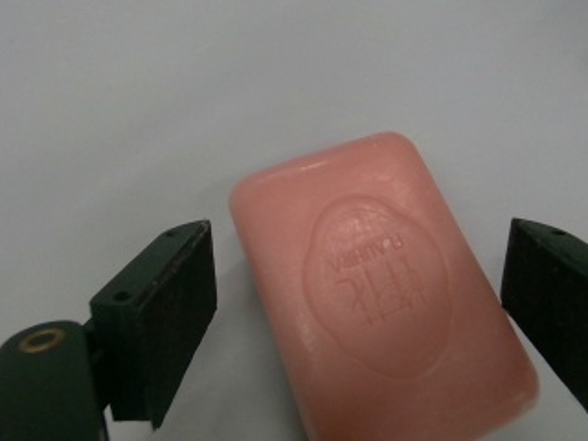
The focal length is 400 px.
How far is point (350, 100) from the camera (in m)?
0.144
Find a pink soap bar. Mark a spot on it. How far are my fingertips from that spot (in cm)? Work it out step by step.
Where the fingertips would meet: at (352, 247), depth ≈ 11.4 cm
Pink soap bar: at (408, 366), depth ≈ 8.8 cm
Ahead = object depth - fingertip depth = 8.8 - 11.4 = -2.6 cm
Right of the fingertips ≈ 1.1 cm
Down from the fingertips ≈ 2.5 cm
Total distance = √(ahead² + right² + down²) = √((-2.6)² + 1.1² + 2.5²) = 3.8 cm
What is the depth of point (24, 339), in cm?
6.3
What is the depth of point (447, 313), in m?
0.092
